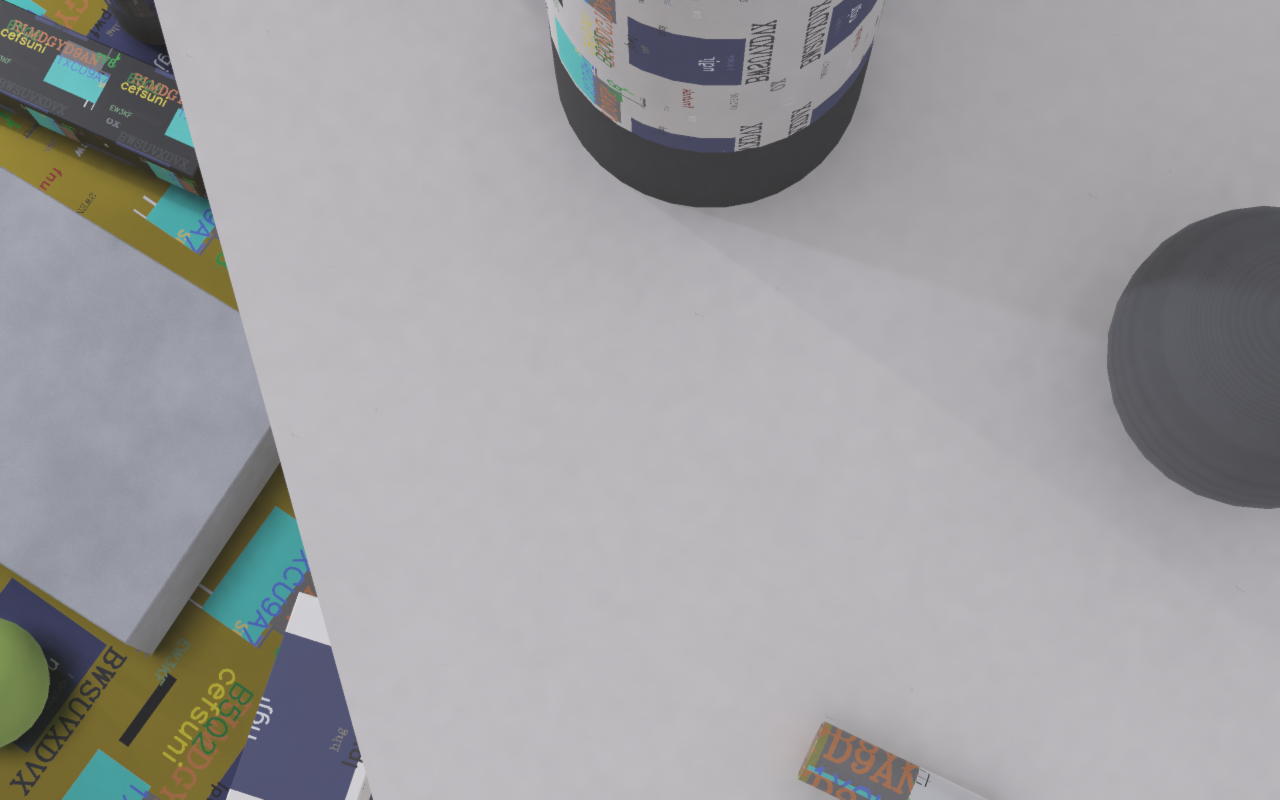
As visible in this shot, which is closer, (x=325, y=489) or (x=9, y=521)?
(x=325, y=489)

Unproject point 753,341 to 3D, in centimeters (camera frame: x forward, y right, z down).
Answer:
(49.6, 2.7, -1.4)

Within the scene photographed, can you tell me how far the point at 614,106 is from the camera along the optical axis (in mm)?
456

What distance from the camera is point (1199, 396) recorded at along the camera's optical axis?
1.425ft

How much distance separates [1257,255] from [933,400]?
88mm

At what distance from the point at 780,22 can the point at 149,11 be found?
808 mm

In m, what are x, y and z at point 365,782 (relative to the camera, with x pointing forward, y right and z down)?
(1.014, -0.134, 0.187)

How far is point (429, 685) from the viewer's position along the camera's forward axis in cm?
47.8

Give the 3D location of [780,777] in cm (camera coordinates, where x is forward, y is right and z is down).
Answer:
(47.3, 3.2, 8.6)

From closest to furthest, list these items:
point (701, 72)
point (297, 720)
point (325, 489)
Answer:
point (701, 72), point (325, 489), point (297, 720)

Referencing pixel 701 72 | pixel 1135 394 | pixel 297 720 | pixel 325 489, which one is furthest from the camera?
pixel 297 720

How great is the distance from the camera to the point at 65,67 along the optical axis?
44.81 inches

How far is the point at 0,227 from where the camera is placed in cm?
109.9

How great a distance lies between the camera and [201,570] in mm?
1102

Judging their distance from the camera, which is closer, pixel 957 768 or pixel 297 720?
pixel 957 768

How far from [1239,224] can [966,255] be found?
75mm

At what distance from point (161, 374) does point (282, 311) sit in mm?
605

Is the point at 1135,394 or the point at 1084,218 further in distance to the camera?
the point at 1084,218

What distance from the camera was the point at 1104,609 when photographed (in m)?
0.481

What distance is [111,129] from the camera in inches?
44.49

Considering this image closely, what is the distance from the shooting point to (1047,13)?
51.3 cm

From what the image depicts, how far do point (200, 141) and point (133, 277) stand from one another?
605mm

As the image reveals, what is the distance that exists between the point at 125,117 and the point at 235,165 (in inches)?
25.90
